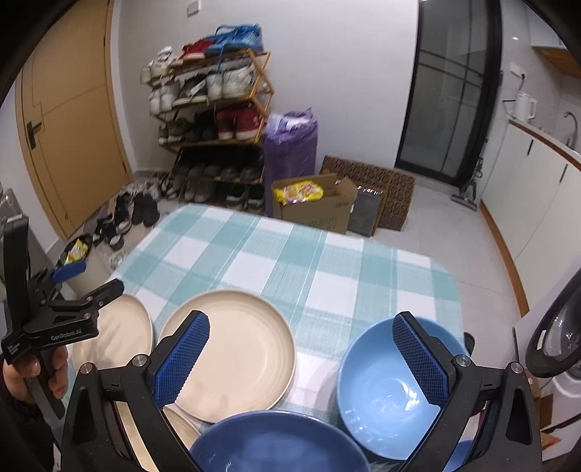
**Question:** Camera-to-light blue bowl located at x=385, y=392 range? (in cm) Digits only.
**Answer:** 24.0

**Question:** Work out how far pixel x=377, y=152 is from pixel x=483, y=263. (in cm) Digits only.
**Answer:** 92.8

**Question:** how far away is pixel x=127, y=153 from the light blue bowl located at x=385, y=392
(in cm) Digits only.
**Answer:** 231.8

